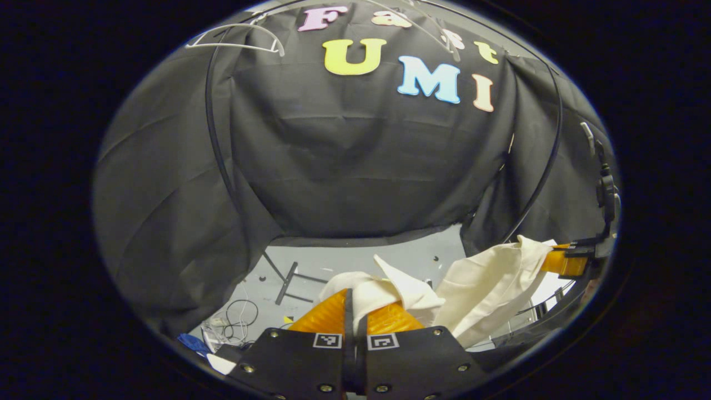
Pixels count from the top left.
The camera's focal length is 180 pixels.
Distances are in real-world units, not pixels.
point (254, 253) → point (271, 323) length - 48.5 cm
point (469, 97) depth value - 52.9 cm
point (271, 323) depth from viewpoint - 57.6 cm
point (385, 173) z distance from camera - 82.8 cm
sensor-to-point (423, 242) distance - 103.3 cm
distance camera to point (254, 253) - 88.8 cm
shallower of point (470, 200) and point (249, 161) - Point (249, 161)
